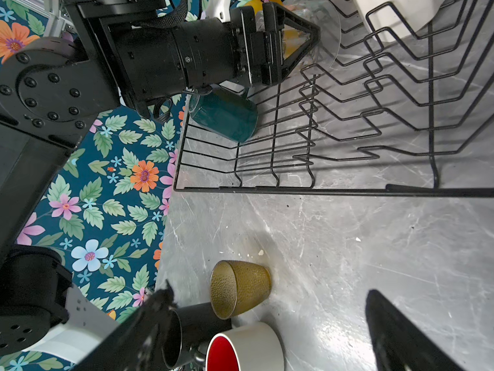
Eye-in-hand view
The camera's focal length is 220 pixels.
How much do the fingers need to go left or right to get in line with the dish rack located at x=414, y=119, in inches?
right 6.8 inches
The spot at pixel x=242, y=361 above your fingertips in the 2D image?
no
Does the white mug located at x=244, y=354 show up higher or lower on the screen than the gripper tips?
lower
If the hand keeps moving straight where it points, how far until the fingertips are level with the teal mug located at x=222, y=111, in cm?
about 33.0 centimetres
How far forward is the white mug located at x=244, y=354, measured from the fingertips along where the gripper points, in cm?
about 9.0 centimetres
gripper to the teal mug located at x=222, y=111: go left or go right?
left
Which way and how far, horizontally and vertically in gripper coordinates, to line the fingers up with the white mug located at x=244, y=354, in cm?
left 2.3 centimetres, then down 22.6 centimetres
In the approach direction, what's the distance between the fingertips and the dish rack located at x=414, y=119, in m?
about 0.186 metres
